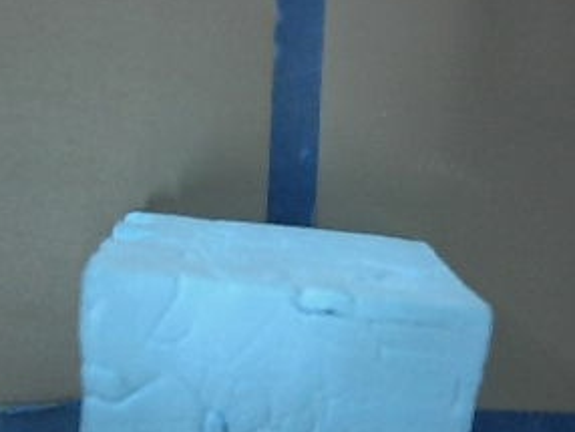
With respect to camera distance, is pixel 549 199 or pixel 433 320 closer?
pixel 433 320

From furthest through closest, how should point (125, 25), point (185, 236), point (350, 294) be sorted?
1. point (125, 25)
2. point (185, 236)
3. point (350, 294)

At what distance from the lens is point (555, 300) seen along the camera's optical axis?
0.637 ft

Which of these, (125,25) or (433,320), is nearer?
(433,320)

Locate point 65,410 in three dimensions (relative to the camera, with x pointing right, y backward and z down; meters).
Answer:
(-0.046, -0.194, 0.040)

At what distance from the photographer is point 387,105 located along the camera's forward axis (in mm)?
187

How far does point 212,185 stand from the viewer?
18.8 cm

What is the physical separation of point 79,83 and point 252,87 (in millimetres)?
34

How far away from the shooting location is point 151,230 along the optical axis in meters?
0.166

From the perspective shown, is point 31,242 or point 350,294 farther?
point 31,242

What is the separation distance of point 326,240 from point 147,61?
50 millimetres

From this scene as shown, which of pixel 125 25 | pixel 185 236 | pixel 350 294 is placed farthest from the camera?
pixel 125 25

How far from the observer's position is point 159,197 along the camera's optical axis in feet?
0.617

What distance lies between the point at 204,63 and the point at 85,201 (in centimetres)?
3.7

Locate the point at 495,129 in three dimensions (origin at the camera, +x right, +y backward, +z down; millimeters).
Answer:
(42, -189, -17)

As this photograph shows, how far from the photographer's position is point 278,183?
7.42 inches

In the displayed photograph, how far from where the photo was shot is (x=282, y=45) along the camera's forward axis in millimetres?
184

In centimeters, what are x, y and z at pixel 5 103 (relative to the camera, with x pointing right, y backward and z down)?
(-5.6, -18.4, -2.2)

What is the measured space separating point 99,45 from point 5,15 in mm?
19

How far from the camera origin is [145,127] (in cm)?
18.6

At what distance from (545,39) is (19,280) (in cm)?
11.7

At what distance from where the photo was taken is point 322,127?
187mm

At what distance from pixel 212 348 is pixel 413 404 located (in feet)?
0.098
